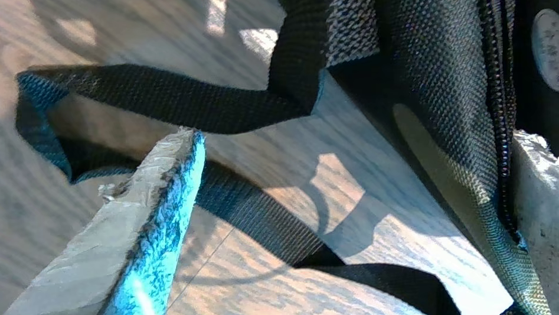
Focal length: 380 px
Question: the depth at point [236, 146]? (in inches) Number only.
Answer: 8.7

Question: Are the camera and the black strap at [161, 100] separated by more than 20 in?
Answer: No

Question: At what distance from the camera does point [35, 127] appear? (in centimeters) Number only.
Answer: 20.4

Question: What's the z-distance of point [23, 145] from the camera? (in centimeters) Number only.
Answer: 20.7

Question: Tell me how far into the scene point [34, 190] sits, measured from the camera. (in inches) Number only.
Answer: 8.6

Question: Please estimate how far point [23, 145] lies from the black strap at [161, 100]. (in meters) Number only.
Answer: 0.082

